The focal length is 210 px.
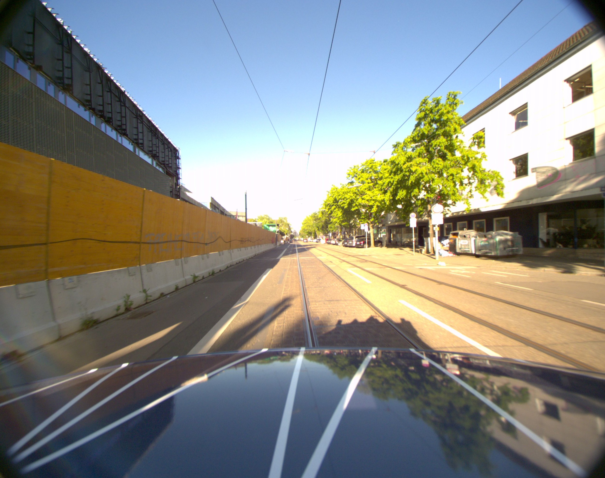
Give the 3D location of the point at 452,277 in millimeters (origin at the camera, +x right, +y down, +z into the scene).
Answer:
(5709, 1374, 8129)

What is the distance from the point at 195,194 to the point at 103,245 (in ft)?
236

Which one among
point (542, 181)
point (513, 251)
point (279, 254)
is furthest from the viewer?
point (279, 254)

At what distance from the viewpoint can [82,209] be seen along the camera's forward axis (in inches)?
159

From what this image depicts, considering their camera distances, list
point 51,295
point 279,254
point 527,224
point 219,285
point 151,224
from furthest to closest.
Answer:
point 279,254 > point 527,224 > point 219,285 > point 151,224 > point 51,295

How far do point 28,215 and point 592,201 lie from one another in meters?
21.4

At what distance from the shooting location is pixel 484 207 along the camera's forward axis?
15192 mm

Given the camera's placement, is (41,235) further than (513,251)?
No

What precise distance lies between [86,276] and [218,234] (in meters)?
6.94

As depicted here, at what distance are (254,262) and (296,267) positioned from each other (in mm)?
4743

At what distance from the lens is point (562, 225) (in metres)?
13.3

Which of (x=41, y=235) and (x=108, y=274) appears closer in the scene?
(x=41, y=235)

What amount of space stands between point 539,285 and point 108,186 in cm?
1195

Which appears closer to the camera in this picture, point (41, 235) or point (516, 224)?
point (41, 235)

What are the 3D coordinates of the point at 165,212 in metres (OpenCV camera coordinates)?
(-4.24, -0.90, 6.52)

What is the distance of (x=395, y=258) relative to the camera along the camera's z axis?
52.3ft

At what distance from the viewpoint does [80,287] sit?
404 cm

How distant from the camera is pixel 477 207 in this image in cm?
1763

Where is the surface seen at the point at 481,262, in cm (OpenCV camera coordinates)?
(973, 116, 1165)

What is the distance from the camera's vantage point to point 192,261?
27.4 ft

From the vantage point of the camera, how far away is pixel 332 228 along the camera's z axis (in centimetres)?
5735

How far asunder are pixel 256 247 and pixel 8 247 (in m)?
19.2

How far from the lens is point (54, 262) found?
3627mm
